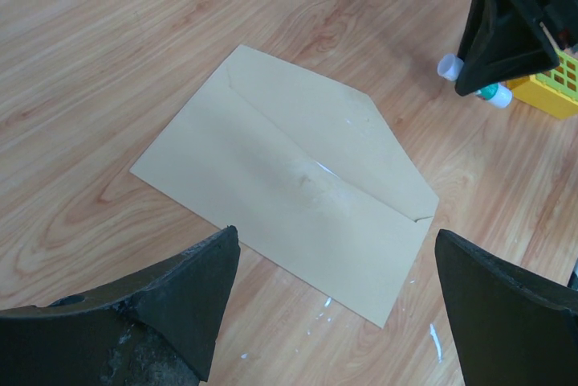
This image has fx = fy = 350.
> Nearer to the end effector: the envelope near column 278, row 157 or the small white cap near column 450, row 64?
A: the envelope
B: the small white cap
A
